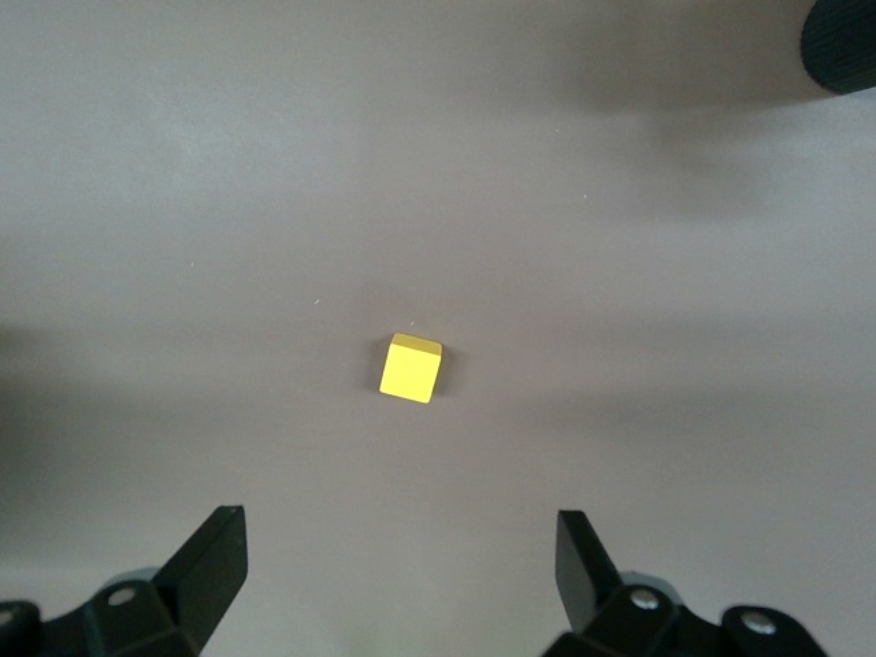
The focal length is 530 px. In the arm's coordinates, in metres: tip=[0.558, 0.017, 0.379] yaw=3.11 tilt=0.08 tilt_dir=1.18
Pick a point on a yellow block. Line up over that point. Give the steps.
Yellow block: at (415, 356)
Where the gripper would land: (438, 316)
Gap right in the picture ~ -0.020 m
Gap up in the picture ~ -0.031 m
Picture right, in the arm's axes = (cos(yaw), sin(yaw)) = (cos(3.11), sin(3.11)) = (-1.000, 0.032)
Picture up, in the arm's axes = (-sin(yaw), cos(yaw)) = (-0.032, -1.000)
Move = gap right * picture right + gap up * picture up = -0.020 * (-1.000, 0.032) + (-0.031) * (-0.032, -1.000) = (0.021, 0.030) m
Target = tip + move = (0.558, 0.017) + (0.021, 0.030) = (0.579, 0.047) m
Length of the move = sqrt(0.021**2 + 0.030**2) = 0.037 m
Lined up before the move (within 0.02 m)? 0.037 >= 0.02, so no
